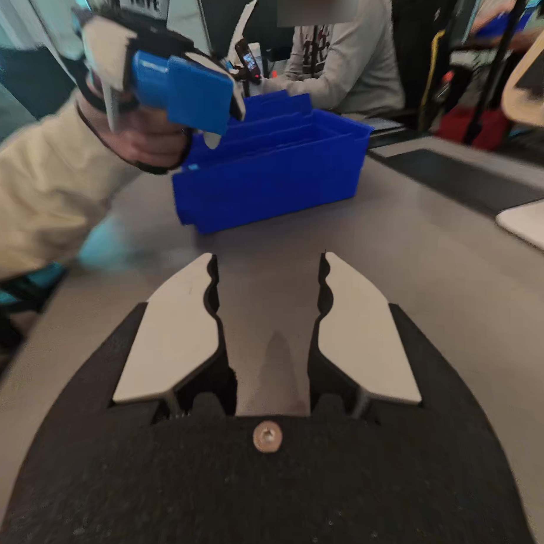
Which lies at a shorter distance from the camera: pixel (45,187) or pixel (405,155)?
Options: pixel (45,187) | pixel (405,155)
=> pixel (45,187)
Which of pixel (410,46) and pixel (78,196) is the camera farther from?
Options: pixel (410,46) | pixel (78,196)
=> pixel (410,46)
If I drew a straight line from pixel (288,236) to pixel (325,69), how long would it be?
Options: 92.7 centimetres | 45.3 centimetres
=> 92.7 centimetres
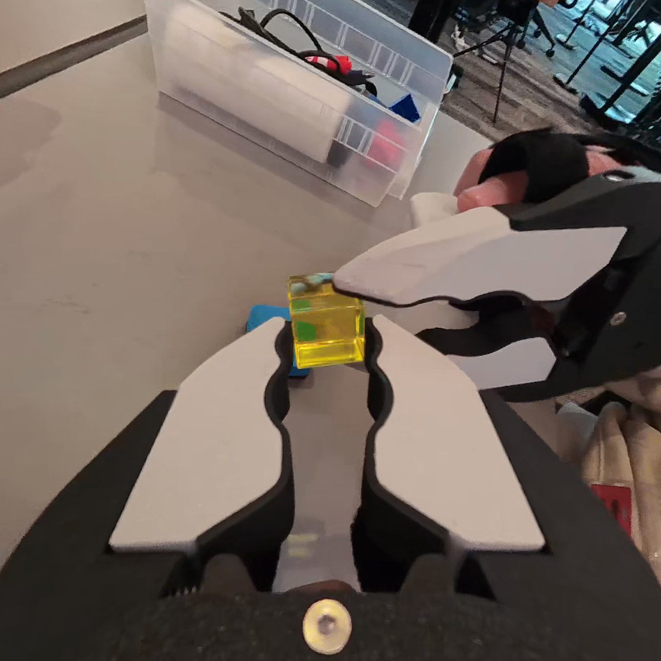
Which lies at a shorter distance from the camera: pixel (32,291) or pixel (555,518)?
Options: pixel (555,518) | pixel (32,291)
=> pixel (555,518)
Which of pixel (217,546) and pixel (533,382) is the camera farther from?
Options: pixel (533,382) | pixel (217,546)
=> pixel (533,382)
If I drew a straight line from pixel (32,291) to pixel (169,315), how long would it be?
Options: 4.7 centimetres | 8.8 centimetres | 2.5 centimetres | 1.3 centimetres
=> 8.8 centimetres
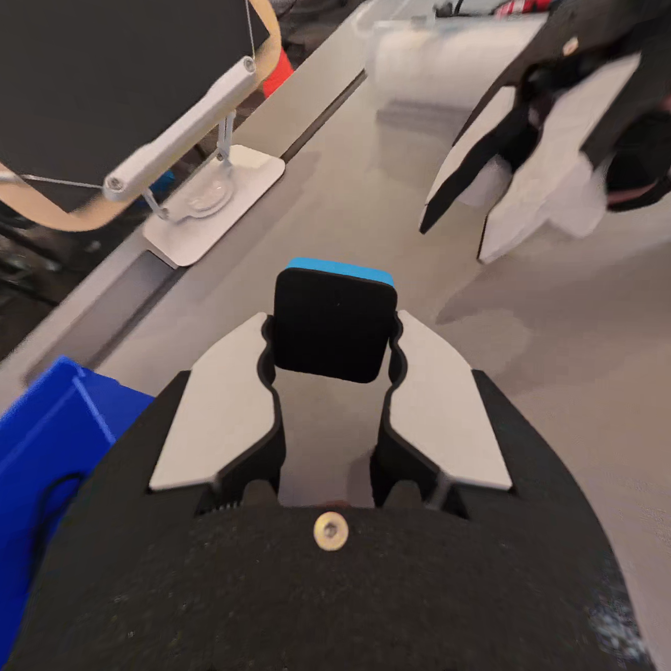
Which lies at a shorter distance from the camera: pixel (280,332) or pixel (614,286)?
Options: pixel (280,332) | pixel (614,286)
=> pixel (280,332)
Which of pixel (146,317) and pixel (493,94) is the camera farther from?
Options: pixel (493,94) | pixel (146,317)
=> pixel (146,317)
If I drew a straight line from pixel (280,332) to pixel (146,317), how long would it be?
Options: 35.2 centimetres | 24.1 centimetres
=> 35.2 centimetres
